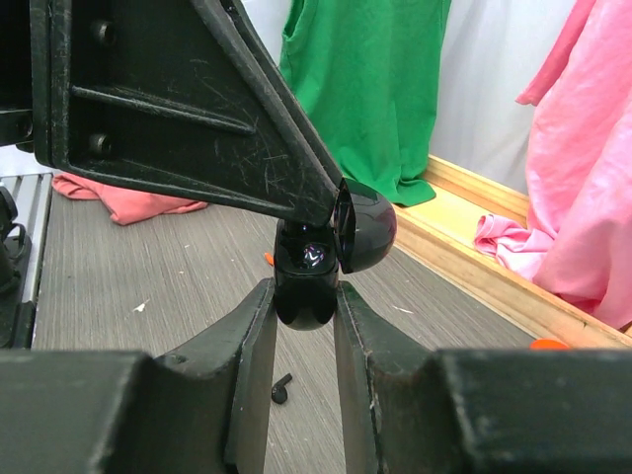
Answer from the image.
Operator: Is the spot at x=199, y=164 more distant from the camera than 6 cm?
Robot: Yep
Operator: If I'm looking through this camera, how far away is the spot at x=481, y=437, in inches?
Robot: 1.2 in, roughly.
